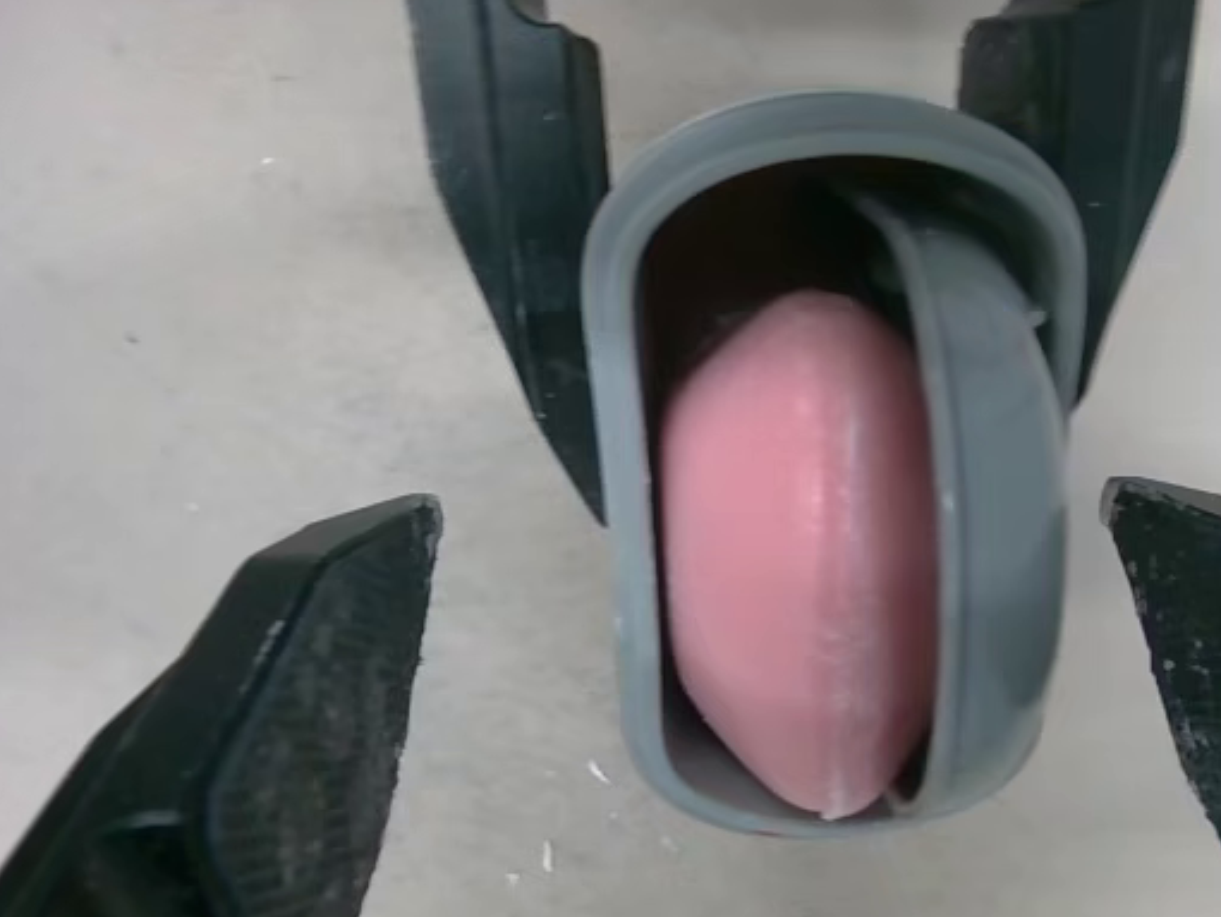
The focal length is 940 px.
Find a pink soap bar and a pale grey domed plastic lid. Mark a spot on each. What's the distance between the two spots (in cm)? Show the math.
Pink soap bar: at (796, 444), depth: about 7.3 cm
Pale grey domed plastic lid: at (997, 343), depth: about 7.6 cm
Difference in the image plane: about 1.8 cm
Depth difference = 7.6 - 7.3 = 0.3 cm
Total distance = sqrt(difference in the image plane^2 + depth difference^2) = sqrt(1.8^2 + 0.3^2) = 1.8 cm
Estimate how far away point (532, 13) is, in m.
0.08
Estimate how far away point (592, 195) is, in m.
0.09
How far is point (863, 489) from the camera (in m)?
0.07
